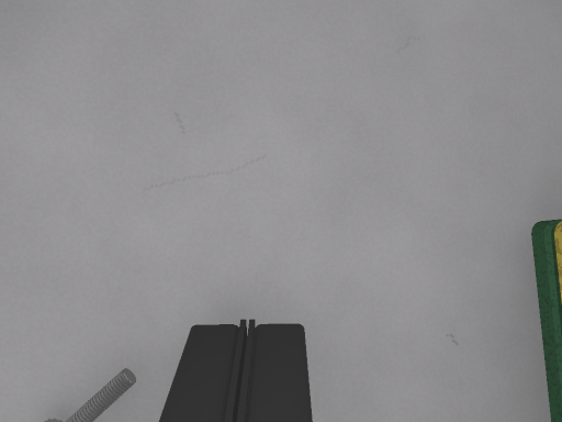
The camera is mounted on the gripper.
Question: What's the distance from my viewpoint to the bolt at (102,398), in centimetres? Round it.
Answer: 8 centimetres.

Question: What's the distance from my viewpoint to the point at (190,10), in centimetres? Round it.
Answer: 9 centimetres.

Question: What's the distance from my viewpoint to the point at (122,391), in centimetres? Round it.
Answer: 8 centimetres.

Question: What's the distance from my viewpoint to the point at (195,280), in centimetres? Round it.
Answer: 9 centimetres.

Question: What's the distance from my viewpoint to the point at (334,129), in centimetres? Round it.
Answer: 9 centimetres.

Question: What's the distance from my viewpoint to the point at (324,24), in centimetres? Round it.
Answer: 9 centimetres.

